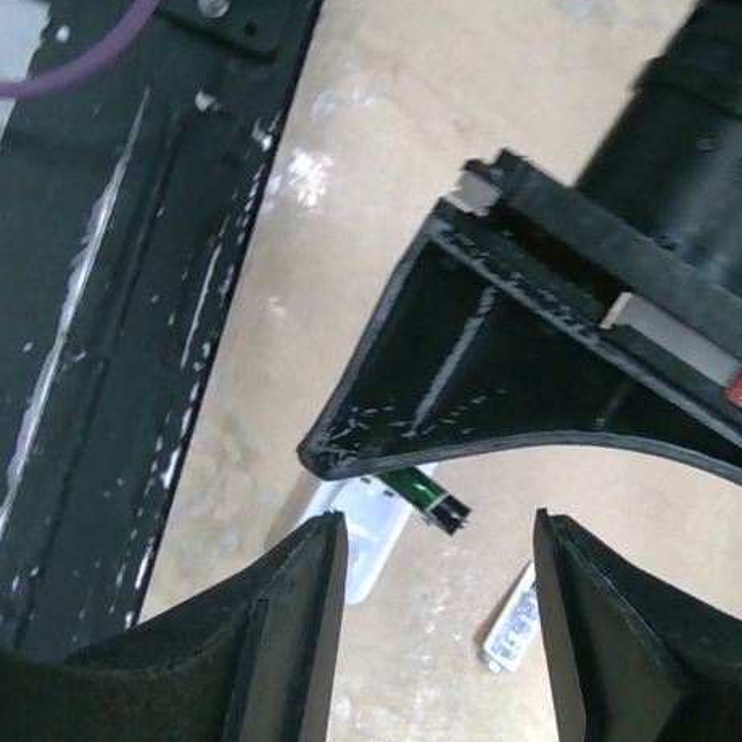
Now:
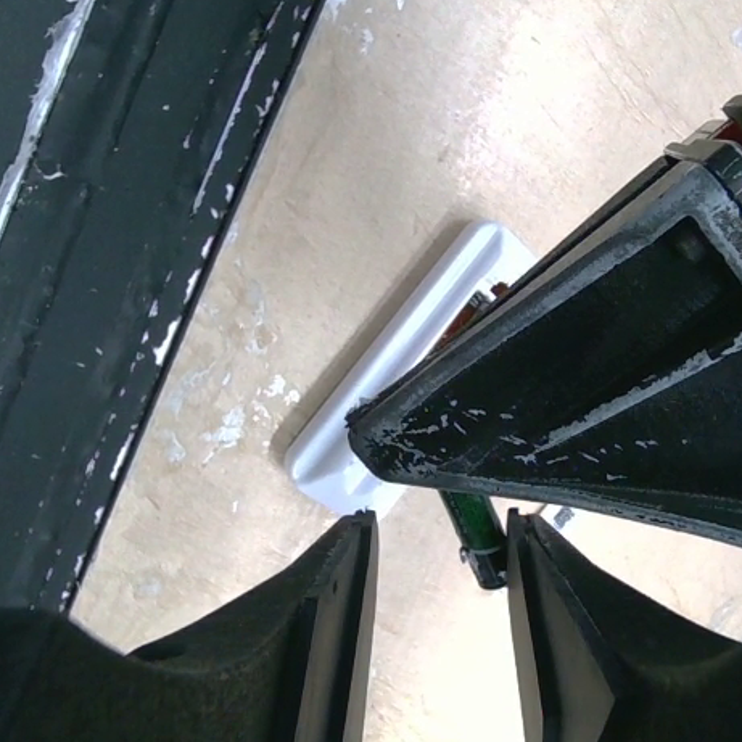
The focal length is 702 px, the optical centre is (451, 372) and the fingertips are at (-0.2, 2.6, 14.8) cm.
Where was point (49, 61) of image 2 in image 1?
[72, 282]
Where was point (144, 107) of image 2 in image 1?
[139, 300]
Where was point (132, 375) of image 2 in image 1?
[147, 498]
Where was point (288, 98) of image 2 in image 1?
[242, 278]
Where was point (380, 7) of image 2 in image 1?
[300, 207]
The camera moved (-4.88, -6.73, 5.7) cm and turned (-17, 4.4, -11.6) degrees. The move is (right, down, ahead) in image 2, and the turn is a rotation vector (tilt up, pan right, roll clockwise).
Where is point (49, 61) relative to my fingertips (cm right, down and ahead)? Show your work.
In image 1: (72, 282)
Lens distortion: small
With the camera's turn undone = (72, 282) rotated by (17, -4.4, 11.6) degrees = (6, -51)
Disparity in y = -51 - 61 = -112 px
Pixels from centre = -51 - 372 = -423 px
Depth = (focal length · move down - pixels from centre · move ahead) / disparity = (702 · (-6.73) - (-423) · 5.7) / (-112) = (-4724.46 - (-2411.1)) / (-112) = -2313.36 / (-112) = 20.7 cm
Right of the camera ≈ -12.1 cm
Down from the camera ≈ -9.2 cm
Offset = (right, down, depth) - fingertips = (-12.1, -9.2, 20.7) - (-0.2, 2.6, 14.8) = (-11.9, -11.8, 5.9) cm
Would closing now pinch that exact spot? no
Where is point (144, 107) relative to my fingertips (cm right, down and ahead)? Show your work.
In image 1: (139, 300)
Lens distortion: small
With the camera's turn undone = (139, 300) rotated by (17, -4.4, 11.6) degrees = (85, -9)
Disparity in y = -9 - 107 = -116 px
Pixels from centre = -9 - 372 = -381 px
Depth = (focal length · move down - pixels from centre · move ahead) / disparity = (702 · (-6.73) - (-381) · 5.7) / (-116) = (-4724.46 - (-2171.7)) / (-116) = -2552.76 / (-116) = 22.0 cm
Right of the camera = (x - centre x) · depth / focal length = (144 - 451) · 22.0 / 702 = -9.6 cm
Down from the camera = (y - centre y) · depth / focal length = (107 - 372) · 22.0 / 702 = -8.3 cm
Offset = (right, down, depth) - fingertips = (-9.6, -8.3, 22.0) - (-0.2, 2.6, 14.8) = (-9.4, -10.9, 7.2) cm
Would closing now pinch that exact spot? no
